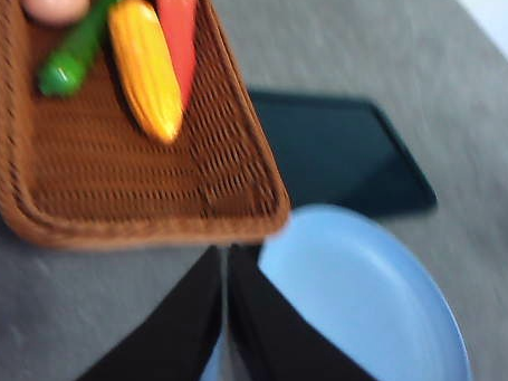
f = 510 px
Which way, up or down in its own camera frame, should the end effector shift to point directly at the light-blue plate at (367, 297)?
Down.
left or right for the green vegetable at (80, 50)
Left.
Question for the scene: gripper goes 20 centimeters ahead in its facing direction — is the light-blue plate at (367, 297) still beyond it? (yes/no)
Yes.
sideways + vertical offset from gripper axis to the red carrot at (178, 7)
Roughly is fine.
4 centimeters to the left; 2 centimeters up.
How far away is the flat black tray at (334, 153) from the hand's fingertips? Roughly is fine.
Around 43 centimeters.
how far do the fingers have to go forward to get to the brown wicker basket at (128, 182)
Roughly is fine.
Around 24 centimeters.
What's the camera's distance to the red carrot at (178, 7)? Roughly is fine.
Around 45 centimeters.
Where does the corn at (146, 68) sit laterally compared with the fingertips? Roughly is fine.
6 centimeters to the left.
